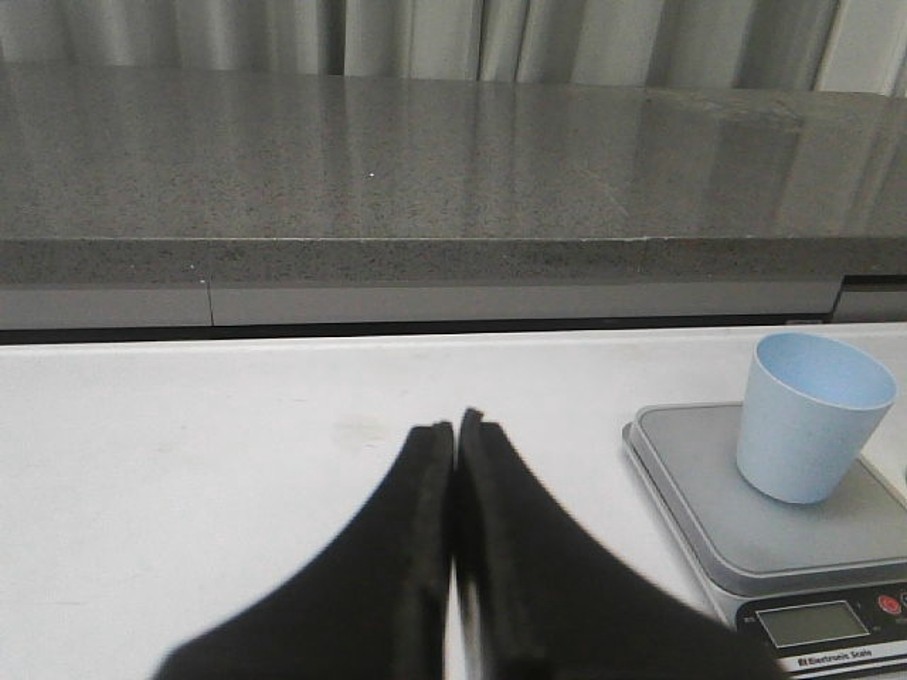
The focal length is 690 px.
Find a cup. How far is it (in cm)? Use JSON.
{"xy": [819, 418], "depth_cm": 36.7}
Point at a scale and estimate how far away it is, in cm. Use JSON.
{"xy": [808, 580], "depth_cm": 37.4}
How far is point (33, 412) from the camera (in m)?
0.502
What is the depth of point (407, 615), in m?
0.065
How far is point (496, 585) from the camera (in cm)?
7.4
